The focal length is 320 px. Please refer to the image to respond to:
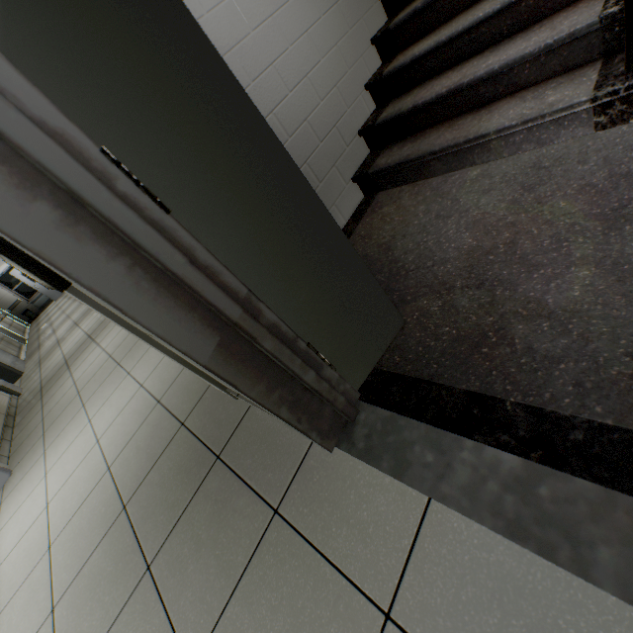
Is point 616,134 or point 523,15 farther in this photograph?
point 523,15

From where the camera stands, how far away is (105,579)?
1.48 m

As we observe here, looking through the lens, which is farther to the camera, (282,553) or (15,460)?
(15,460)

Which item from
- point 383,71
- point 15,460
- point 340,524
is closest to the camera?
point 340,524

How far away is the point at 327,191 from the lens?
7.11 feet

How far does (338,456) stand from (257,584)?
477mm

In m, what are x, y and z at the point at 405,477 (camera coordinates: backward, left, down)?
(-0.98, -0.28, 0.50)

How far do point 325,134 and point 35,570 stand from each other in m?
3.24

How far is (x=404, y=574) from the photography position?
0.84 m

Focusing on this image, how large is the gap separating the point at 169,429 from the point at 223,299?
1.52 metres

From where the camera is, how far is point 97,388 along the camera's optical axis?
333 centimetres

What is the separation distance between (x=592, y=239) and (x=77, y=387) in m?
4.81

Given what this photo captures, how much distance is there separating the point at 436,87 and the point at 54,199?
7.05 feet

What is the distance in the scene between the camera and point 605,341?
0.89 metres

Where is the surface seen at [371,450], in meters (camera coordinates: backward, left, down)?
(-1.10, -0.19, 0.47)

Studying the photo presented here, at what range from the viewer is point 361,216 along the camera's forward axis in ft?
7.34

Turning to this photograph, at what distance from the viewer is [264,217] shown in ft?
2.99

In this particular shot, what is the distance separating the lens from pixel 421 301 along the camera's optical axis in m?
1.40

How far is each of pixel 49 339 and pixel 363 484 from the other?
32.2ft

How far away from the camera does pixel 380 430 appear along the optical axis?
1131 millimetres

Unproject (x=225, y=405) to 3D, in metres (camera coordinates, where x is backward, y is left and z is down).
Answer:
(-1.79, 0.52, 0.50)

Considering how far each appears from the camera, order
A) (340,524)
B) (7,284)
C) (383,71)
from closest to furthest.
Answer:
1. (340,524)
2. (383,71)
3. (7,284)

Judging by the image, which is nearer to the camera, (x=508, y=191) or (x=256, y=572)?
(x=256, y=572)
